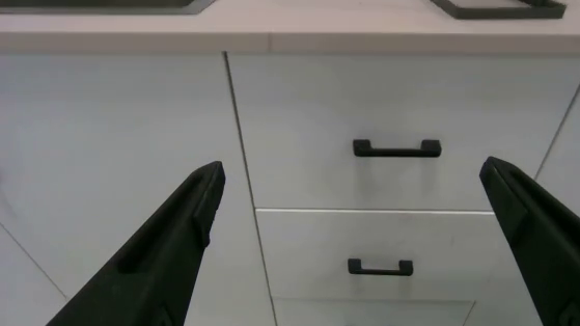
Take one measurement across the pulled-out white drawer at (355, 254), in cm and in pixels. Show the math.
Physical size ≈ 35.5 cm
Edges: (263, 254), (499, 256)
Size in pixels = √((499 − 263)² + (256 − 254)²) = 236 px
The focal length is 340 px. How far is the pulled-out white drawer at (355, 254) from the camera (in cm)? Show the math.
Distance = focal length × physical size / size in pixels = 340 × 35.5 / 236 = 51.1 cm
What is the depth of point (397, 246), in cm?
49.4
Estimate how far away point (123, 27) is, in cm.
29.5
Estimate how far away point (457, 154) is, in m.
0.392
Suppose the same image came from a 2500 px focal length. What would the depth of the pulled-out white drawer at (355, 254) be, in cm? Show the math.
Distance = focal length × physical size / size in pixels = 2500 × 35.5 / 236 = 376.1 cm
